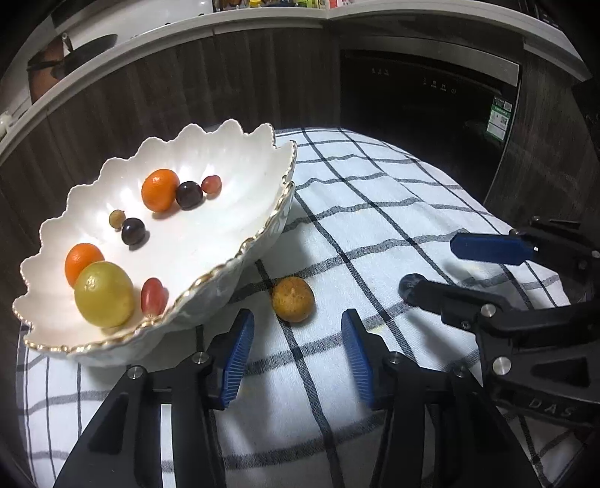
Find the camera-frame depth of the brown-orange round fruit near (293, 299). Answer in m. 0.126
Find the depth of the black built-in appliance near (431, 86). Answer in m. 0.354
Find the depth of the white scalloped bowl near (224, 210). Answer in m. 0.209
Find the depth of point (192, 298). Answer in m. 0.075
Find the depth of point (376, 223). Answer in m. 0.189
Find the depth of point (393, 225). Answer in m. 0.185
